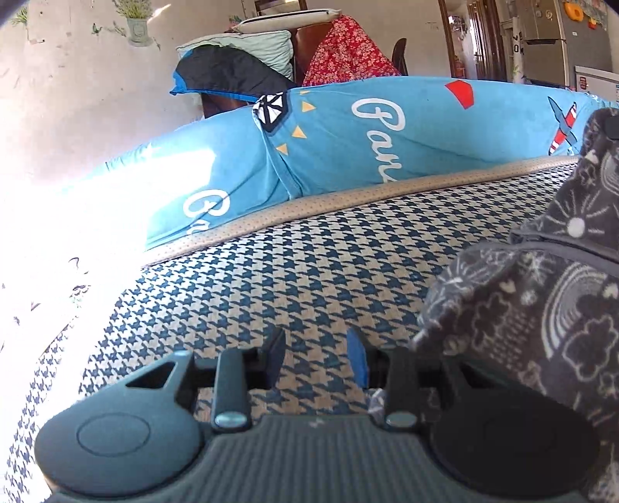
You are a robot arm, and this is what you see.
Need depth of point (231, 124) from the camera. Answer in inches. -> Looks like 14.8 in.
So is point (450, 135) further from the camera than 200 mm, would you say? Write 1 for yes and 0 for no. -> 1
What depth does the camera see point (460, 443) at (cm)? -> Looks like 4.7 cm.
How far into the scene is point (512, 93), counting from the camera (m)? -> About 0.387 m.
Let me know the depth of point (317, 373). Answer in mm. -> The depth is 214 mm.
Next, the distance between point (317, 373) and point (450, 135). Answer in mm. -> I'd say 415 mm.
